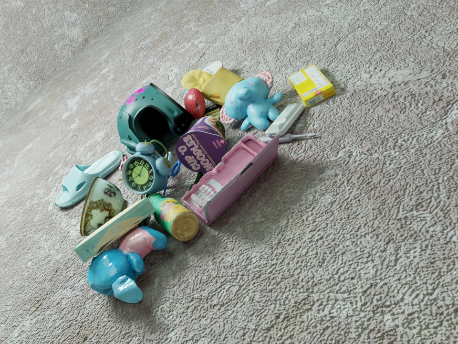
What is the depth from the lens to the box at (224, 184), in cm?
95.6
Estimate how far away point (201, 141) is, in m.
1.067
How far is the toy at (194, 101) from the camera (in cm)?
133.0
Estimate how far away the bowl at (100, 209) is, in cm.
113.4
